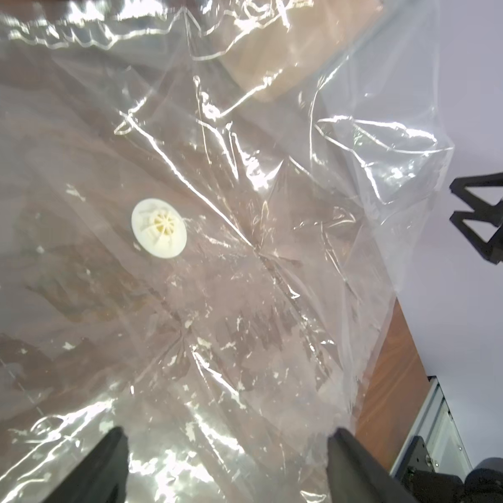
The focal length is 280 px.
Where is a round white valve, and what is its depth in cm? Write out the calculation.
Location: (156, 222)
Opposite edges: (136, 205), (181, 250)
Apparent span = sqrt((181 - 136)^2 + (250 - 205)^2) = 64 px
True span ≈ 5.4 cm
Distance from the camera = focal length * true span / apparent span = 280 * 5.4 / 64 = 23.6 cm
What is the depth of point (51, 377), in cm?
17.5
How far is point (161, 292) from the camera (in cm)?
23.8
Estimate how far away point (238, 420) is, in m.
0.254
